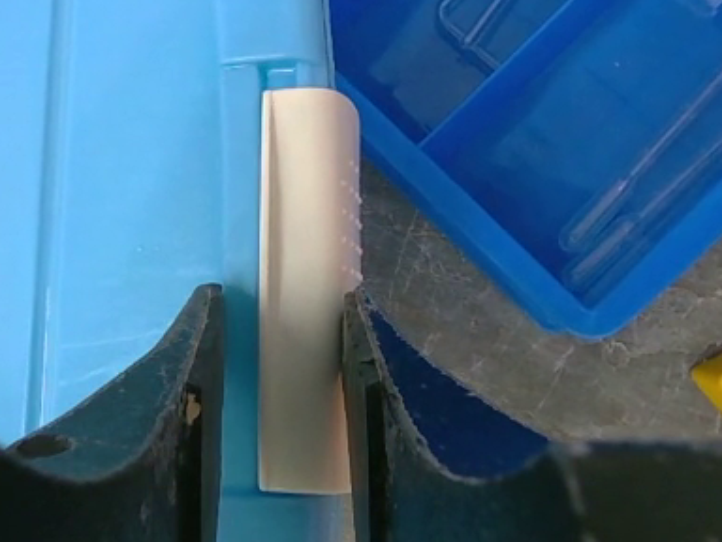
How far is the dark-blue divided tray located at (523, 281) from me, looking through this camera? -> ~241 millimeters
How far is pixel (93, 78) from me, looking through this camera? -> ~161 millimeters
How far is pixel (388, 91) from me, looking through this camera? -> ~335 millimeters
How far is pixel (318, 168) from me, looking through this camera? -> ~145 millimeters
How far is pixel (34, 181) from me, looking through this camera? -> ~161 millimeters
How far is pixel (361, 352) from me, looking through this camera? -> ~111 millimeters
